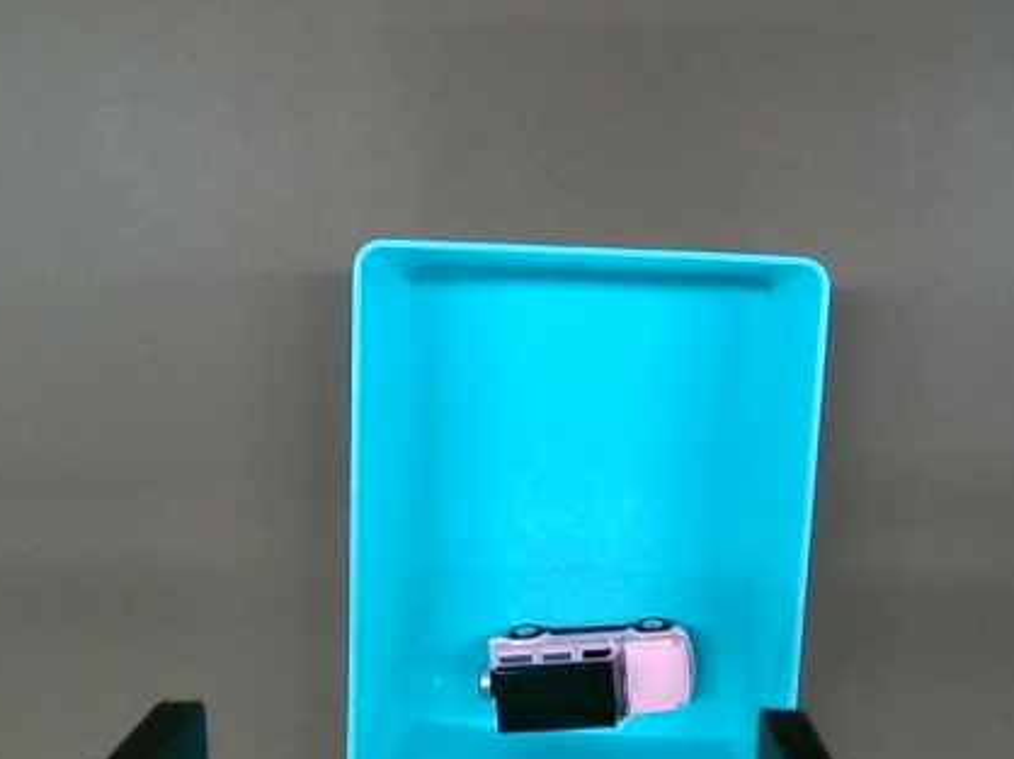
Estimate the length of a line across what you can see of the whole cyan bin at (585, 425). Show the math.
Physical span ≈ 24.0 cm
Opposite edges: (352, 533), (806, 554)
Span in pixels = √((806 − 352)² + (554 − 533)²) = 454 px
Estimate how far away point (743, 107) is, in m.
0.553
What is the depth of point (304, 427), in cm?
58.9
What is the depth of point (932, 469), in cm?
57.0
